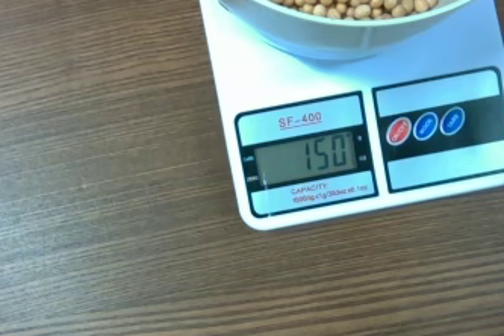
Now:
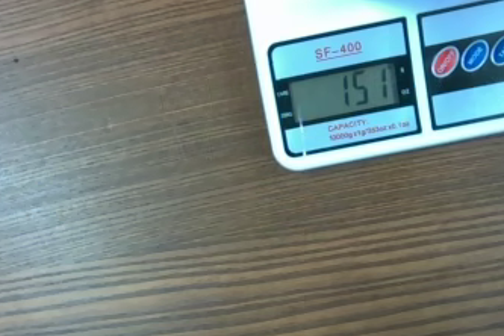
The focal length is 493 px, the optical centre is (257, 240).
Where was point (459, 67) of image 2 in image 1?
[411, 136]
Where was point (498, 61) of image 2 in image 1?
[447, 131]
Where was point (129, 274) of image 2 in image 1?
[100, 329]
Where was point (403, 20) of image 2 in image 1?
[359, 93]
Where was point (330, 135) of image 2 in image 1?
[293, 198]
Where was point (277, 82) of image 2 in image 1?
[243, 148]
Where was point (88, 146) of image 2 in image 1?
[62, 204]
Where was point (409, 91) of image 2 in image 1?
[366, 157]
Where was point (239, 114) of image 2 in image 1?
[209, 175]
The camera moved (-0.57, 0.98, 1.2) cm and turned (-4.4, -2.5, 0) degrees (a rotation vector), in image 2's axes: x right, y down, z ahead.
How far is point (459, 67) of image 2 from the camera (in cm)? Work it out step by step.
Same point in image 1: (411, 136)
Lens distortion: small
With the camera's turn undone = (411, 136) rotated by (4.4, 2.5, 0) degrees = (438, 94)
Parallax in y = 94 - 67 = 27 px
Pixels from centre = 94 - 240 = -146 px
Depth = (focal length · move down - pixels from centre · move ahead) / parallax = (493 · 0.98 - (-146) · 1.2) / 27 = (483.14 - (-175.2)) / 27 = 658.34 / 27 = 24.4 cm
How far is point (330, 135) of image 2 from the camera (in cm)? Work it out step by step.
Same point in image 1: (293, 198)
Lens distortion: small
With the camera's turn undone = (293, 198) rotated by (4.4, 2.5, 0) degrees = (315, 159)
Parallax in y = 159 - 135 = 24 px
Pixels from centre = 159 - 240 = -81 px
Depth = (focal length · move down - pixels from centre · move ahead) / parallax = (493 · 0.98 - (-81) · 1.2) / 24 = (483.14 - (-97.2)) / 24 = 580.34 / 24 = 24.2 cm
